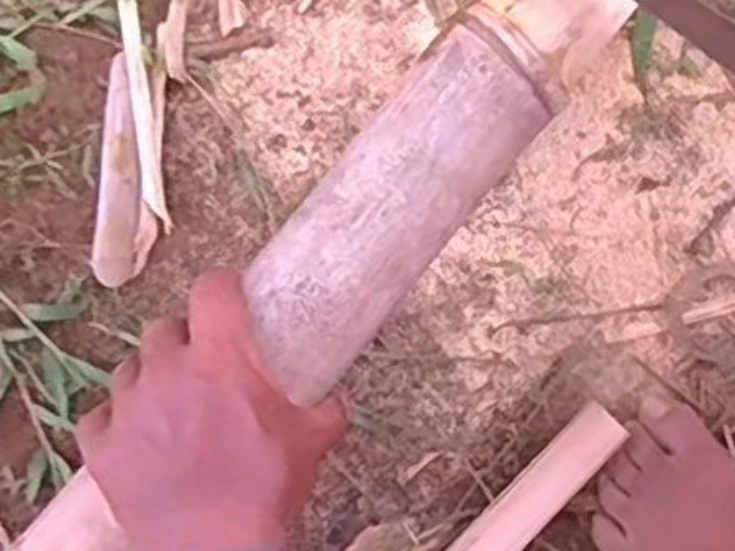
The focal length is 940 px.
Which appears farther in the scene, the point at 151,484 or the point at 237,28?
the point at 237,28

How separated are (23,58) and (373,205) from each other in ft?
1.103

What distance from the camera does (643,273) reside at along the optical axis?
0.622m

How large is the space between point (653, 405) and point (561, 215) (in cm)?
14.4

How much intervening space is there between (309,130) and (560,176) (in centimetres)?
18.1

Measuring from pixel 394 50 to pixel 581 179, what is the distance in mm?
166

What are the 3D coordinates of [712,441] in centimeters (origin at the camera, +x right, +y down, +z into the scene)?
(21.9, 10.7, 57.0)

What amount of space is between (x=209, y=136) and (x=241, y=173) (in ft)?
0.117

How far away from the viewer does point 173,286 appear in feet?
2.241

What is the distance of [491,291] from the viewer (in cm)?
63.8

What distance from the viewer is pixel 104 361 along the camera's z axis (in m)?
0.679

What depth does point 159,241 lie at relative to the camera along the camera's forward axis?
2.257 ft

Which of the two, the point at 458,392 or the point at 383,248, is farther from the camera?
the point at 458,392

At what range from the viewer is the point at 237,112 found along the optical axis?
695mm

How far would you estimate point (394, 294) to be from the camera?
495 millimetres

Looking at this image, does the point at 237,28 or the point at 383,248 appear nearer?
the point at 383,248

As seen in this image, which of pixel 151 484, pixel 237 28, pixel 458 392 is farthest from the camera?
pixel 237 28

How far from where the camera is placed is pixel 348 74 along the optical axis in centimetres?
68.7

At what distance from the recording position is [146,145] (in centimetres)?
69.6

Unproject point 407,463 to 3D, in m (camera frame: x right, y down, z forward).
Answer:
(0.029, 0.123, 0.633)

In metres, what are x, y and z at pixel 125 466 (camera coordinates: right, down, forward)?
(-0.105, 0.086, 0.464)

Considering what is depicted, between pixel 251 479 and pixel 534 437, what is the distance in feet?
0.786

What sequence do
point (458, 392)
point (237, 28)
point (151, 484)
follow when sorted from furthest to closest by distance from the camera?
point (237, 28) → point (458, 392) → point (151, 484)
